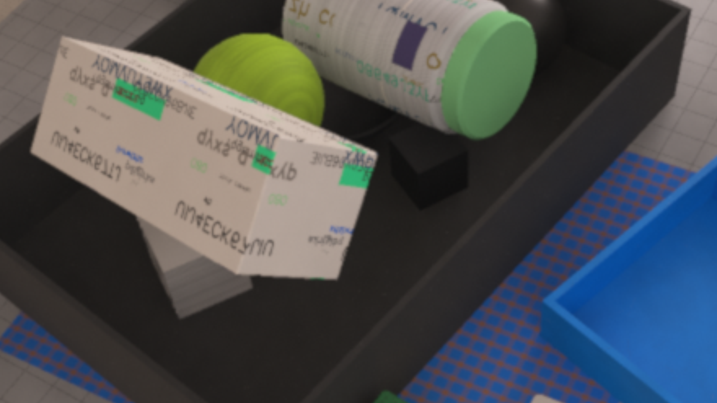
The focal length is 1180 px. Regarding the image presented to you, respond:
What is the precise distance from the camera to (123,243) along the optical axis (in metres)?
0.726

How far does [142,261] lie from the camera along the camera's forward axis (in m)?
0.716

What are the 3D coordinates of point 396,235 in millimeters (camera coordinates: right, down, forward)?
(23, 21, 714)

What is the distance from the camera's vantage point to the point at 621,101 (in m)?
0.699

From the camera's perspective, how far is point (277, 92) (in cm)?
66.5

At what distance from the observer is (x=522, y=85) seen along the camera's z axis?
70.2 cm

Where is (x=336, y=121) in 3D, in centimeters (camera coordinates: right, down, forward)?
(-1.5, -5.2, 77.3)

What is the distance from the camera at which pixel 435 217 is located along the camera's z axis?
28.38 inches

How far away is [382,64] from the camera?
2.239 ft

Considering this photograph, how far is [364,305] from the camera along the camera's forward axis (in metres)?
0.683

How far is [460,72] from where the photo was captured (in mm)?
652

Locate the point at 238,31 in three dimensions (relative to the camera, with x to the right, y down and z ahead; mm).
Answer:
(-82, -116, 807)
